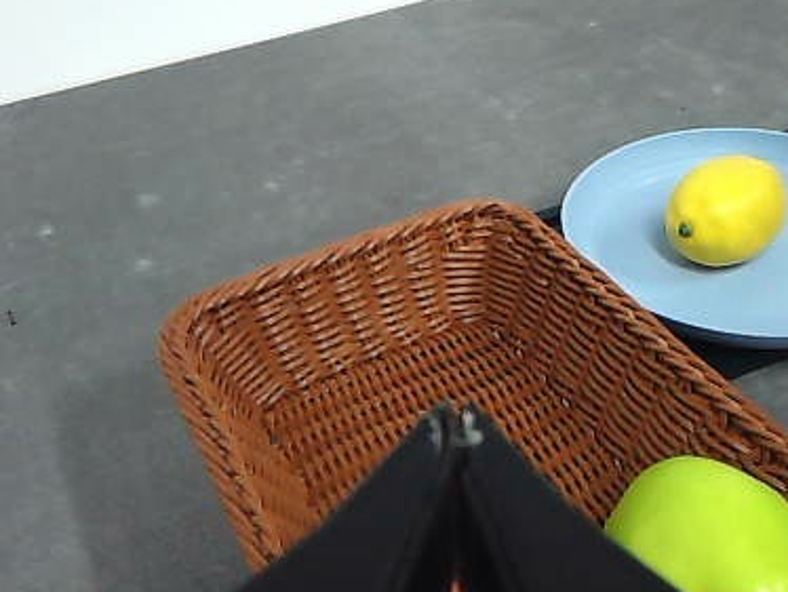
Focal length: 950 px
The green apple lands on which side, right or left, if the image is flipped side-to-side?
left
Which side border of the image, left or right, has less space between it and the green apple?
right
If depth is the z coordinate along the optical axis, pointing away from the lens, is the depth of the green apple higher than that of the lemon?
no
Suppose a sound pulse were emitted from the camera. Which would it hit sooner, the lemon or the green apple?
the green apple
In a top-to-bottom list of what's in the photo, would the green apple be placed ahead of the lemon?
no
